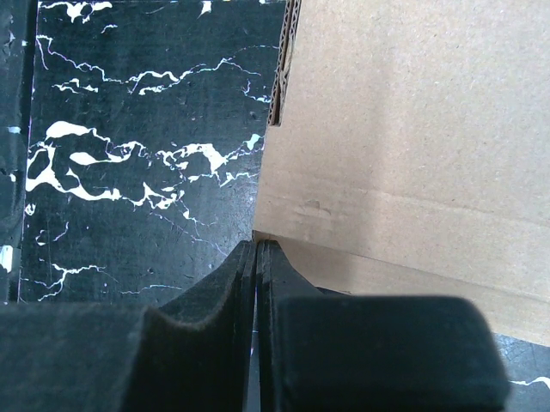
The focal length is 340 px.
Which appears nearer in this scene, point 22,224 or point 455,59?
point 455,59

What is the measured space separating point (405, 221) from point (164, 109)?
0.412 feet

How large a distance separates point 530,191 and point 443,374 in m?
0.102

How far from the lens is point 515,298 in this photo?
0.411 feet

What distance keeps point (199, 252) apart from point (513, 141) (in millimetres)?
134

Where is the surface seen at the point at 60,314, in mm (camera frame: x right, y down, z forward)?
(-21, 11, 33)

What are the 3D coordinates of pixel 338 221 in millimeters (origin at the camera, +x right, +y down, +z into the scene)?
(23, 4, 122)

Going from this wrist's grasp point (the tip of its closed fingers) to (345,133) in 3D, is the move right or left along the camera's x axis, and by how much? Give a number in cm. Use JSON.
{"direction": "right", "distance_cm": 3.1}

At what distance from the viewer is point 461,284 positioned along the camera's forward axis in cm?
12.9

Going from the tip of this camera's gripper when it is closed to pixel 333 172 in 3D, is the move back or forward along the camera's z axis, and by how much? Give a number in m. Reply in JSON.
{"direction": "back", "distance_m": 0.033}

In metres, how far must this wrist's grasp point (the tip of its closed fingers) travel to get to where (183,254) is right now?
0.042

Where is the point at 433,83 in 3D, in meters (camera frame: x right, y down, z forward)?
(0.048, -0.038, 0.102)

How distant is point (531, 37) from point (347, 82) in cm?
5.2

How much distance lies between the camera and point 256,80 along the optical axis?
0.526 feet

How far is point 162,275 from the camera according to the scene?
170 millimetres

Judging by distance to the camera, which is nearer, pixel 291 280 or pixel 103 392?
pixel 103 392

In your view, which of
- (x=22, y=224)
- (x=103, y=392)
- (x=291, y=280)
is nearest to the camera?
(x=103, y=392)

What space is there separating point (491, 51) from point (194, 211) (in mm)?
132

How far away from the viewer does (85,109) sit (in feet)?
0.580

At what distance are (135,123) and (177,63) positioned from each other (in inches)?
1.44

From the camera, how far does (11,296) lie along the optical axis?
0.188 meters

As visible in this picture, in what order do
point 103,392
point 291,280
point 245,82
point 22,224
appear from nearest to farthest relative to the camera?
point 103,392, point 291,280, point 245,82, point 22,224

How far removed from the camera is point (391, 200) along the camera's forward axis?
0.115m

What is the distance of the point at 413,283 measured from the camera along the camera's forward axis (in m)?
0.136

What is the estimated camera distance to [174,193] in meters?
0.168

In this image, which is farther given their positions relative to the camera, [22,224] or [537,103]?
[22,224]

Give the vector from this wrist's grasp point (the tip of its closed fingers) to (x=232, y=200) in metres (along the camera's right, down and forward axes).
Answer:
(-0.013, -0.021, 0.013)
